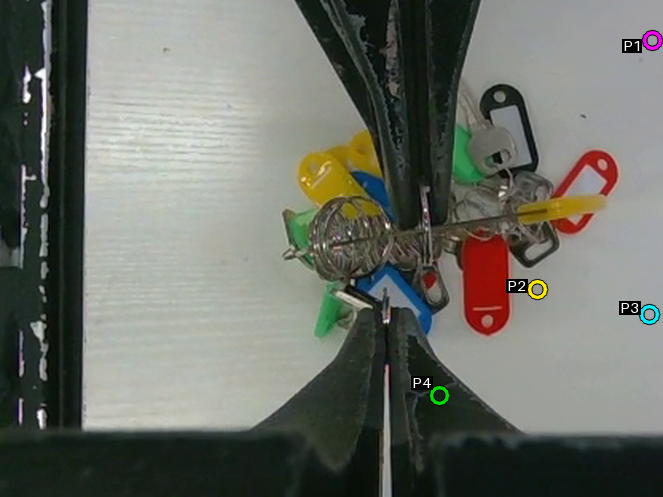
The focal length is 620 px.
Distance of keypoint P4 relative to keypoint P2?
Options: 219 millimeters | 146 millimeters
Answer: 219 millimeters
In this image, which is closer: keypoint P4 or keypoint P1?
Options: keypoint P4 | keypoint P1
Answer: keypoint P4
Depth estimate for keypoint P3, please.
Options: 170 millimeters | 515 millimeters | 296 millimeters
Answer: 296 millimeters
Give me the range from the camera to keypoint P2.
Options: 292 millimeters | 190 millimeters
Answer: 292 millimeters
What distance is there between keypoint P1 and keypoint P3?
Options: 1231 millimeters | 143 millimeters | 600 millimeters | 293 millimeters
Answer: 143 millimeters
